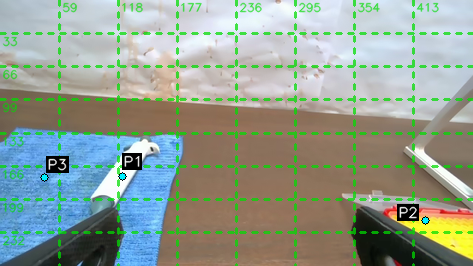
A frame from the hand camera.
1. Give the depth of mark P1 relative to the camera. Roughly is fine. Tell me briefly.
0.33 metres.
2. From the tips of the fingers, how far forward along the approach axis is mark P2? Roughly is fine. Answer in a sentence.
I'd say 0.13 metres.
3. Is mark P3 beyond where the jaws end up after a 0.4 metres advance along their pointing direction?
no
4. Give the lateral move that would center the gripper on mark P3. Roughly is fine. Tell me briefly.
About 0.28 metres to the left.
